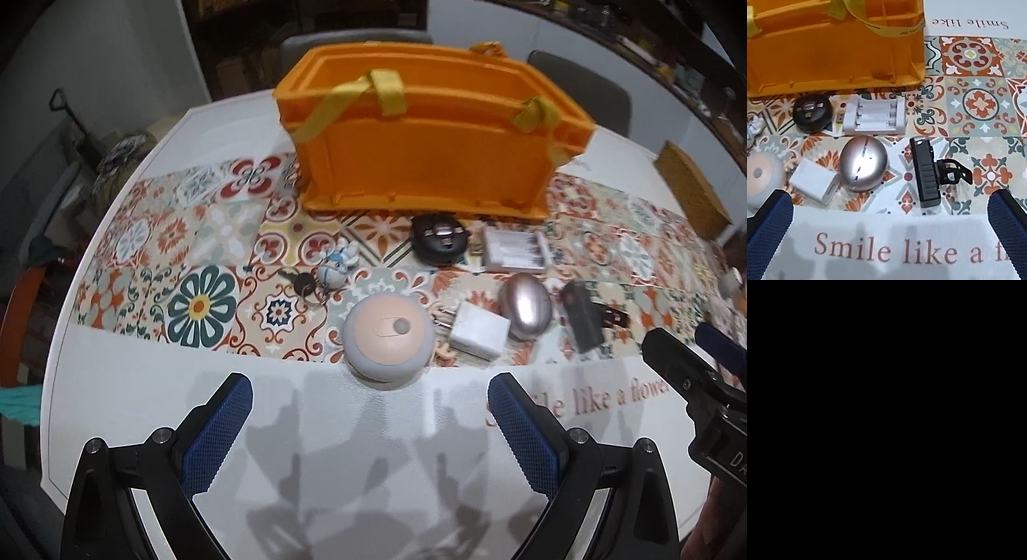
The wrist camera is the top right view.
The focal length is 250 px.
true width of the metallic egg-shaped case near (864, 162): 5.1 cm
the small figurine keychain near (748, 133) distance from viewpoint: 29.9 cm
